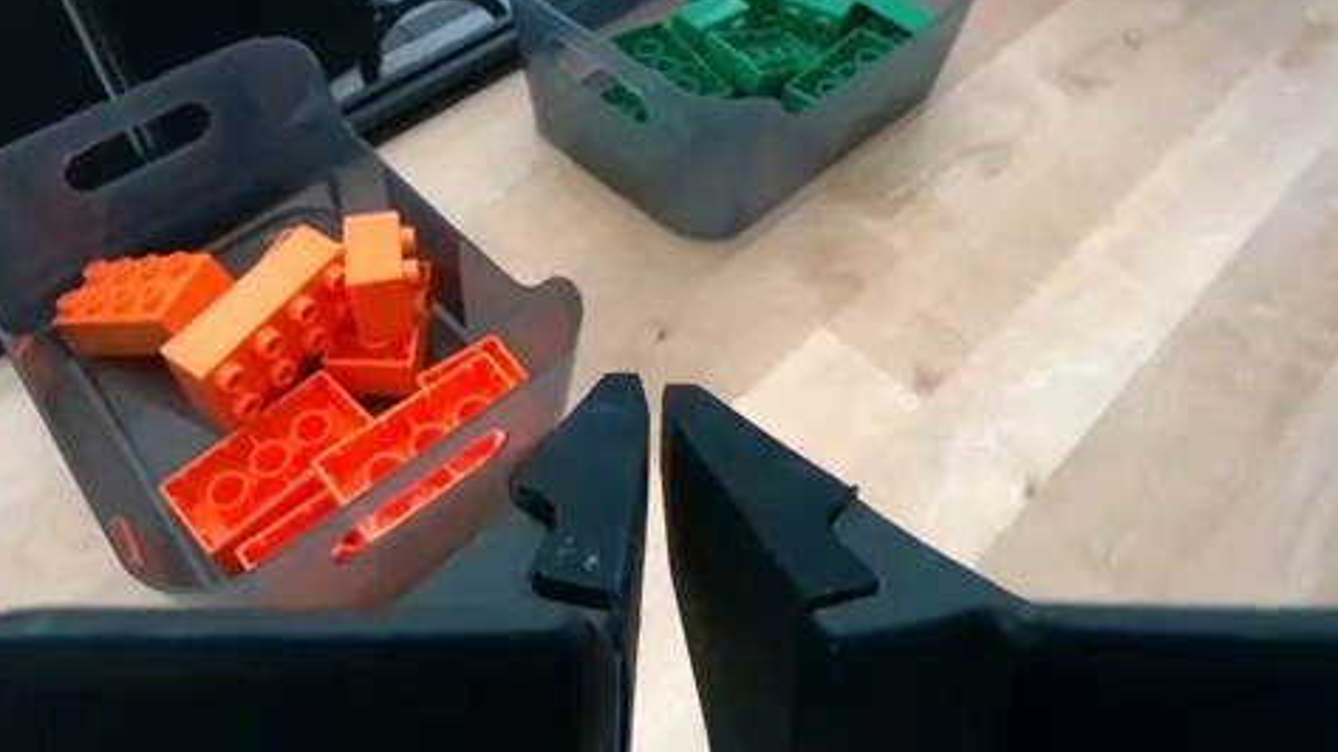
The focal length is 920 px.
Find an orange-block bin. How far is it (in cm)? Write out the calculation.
Location: (357, 450)
Edges: (328, 482), (500, 368)
Size in pixels = √((500 − 328)² + (482 − 368)²) = 206 px
Real size ≈ 6.4 cm
Depth = focal length × real size ÷ size in pixels = 920 × 6.4 ÷ 206 = 28.6 cm
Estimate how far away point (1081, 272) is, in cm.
37.0
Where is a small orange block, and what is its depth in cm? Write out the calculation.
Location: (388, 278)
Edges: (376, 212), (394, 338)
Size in pixels = √((394 − 376)² + (338 − 212)²) = 127 px
Real size ≈ 4.4 cm
Depth = focal length × real size ÷ size in pixels = 920 × 4.4 ÷ 127 = 31.9 cm
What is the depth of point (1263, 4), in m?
0.495
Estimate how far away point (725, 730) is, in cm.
7.9
